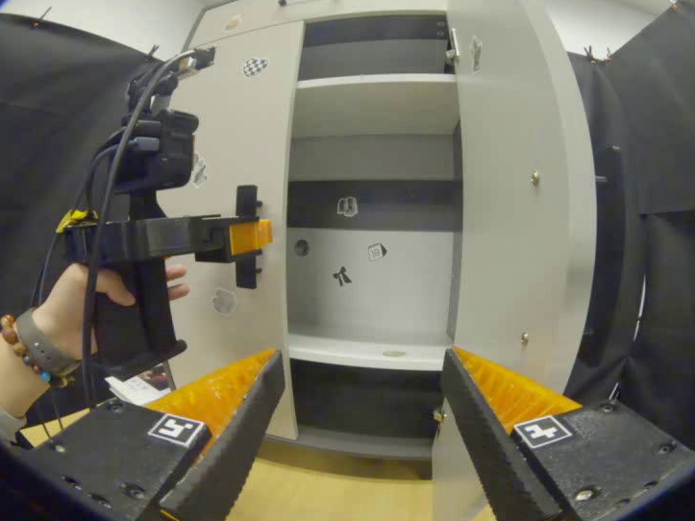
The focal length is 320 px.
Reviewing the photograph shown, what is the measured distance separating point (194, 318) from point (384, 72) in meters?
0.669

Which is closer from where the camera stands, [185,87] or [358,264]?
[185,87]

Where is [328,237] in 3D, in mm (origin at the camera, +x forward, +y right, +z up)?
(682, -43, 56)

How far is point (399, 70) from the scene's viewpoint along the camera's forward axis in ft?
1.754

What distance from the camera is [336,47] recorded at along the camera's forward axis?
45.6 cm

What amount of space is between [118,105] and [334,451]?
1376 millimetres

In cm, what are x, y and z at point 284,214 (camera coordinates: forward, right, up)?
(40.1, -8.5, 6.8)

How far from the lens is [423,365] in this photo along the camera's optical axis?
0.418 m

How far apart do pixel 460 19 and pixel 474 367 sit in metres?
0.402

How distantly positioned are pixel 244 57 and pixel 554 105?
0.500m

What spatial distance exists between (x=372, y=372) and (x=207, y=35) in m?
0.910

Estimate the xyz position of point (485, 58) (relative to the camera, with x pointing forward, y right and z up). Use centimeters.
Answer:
(18.4, 11.4, 18.8)

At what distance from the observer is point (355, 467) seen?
1.828 ft

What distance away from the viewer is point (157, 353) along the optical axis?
213mm

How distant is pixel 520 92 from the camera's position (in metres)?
0.132

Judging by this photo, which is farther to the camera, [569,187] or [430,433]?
[430,433]

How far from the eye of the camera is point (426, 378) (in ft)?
2.121

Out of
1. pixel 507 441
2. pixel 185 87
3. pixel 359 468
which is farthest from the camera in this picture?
pixel 359 468

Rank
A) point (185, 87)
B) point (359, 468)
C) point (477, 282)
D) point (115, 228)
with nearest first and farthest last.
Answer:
point (115, 228) → point (477, 282) → point (185, 87) → point (359, 468)

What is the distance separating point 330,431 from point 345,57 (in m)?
0.870

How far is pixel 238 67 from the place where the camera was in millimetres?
390

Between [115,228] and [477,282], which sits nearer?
[115,228]

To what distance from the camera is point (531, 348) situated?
0.438 feet
